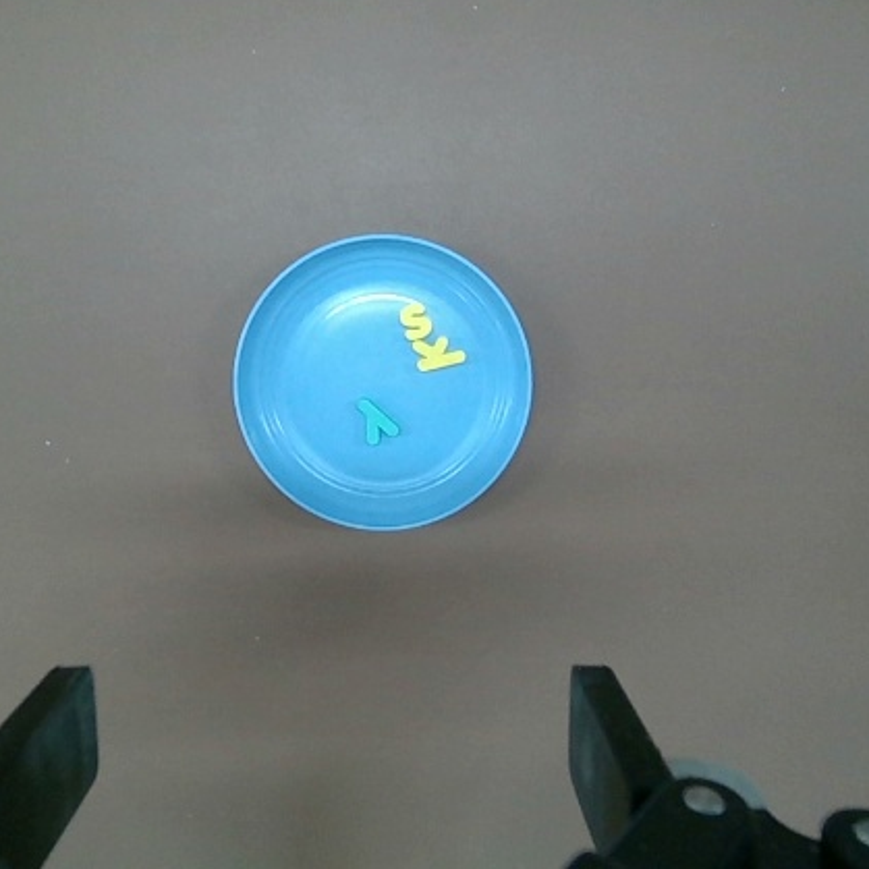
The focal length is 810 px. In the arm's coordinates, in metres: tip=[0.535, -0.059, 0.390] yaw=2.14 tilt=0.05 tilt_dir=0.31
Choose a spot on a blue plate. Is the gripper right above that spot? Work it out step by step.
Blue plate: pixel (382, 376)
Going straight down, the gripper lands at: (378, 396)
Gap right in the image ≈ 0.004 m
Gap up in the image ≈ 0.013 m
Image right, in the arm's axes = (cos(yaw), sin(yaw)) = (cos(2.14), sin(2.14)) = (-0.539, 0.842)
Image up, in the arm's axes = (-sin(yaw), cos(yaw)) = (-0.842, -0.539)
Move = gap right × image right + gap up × image up = 0.004 × (-0.539, 0.842) + 0.013 × (-0.842, -0.539) = (-0.013, -0.004) m
Goal = tip + move = (0.535, -0.059) + (-0.013, -0.004) = (0.522, -0.063) m
Length of the move = √((-0.013)² + (-0.004)²) = 0.014 m
Lined up (within 0.02 m)? 0.014 < 0.02, so yes
